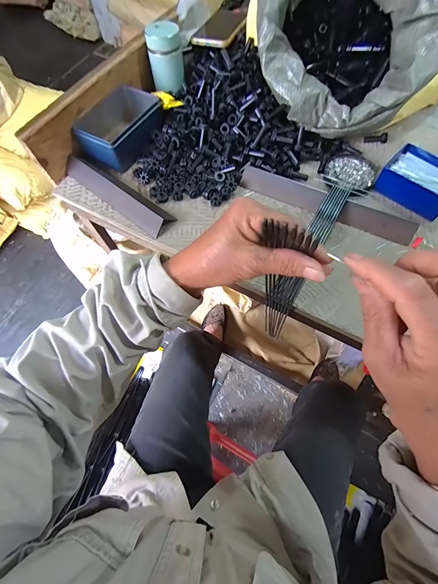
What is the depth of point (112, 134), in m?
0.510
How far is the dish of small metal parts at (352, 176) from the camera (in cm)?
49.5
